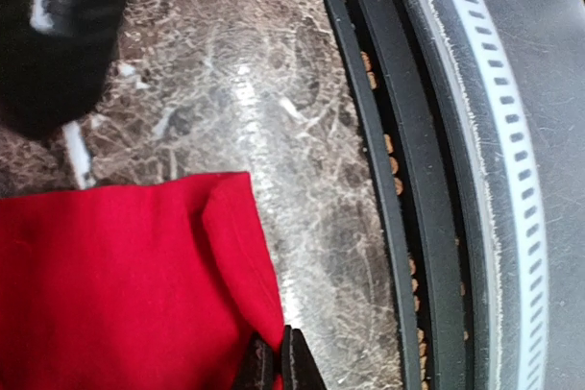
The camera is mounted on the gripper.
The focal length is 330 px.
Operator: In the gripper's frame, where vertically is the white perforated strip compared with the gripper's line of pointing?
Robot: up: 7.3 centimetres
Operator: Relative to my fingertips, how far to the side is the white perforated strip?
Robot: right: 12.7 centimetres
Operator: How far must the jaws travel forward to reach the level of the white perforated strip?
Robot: 9.9 centimetres
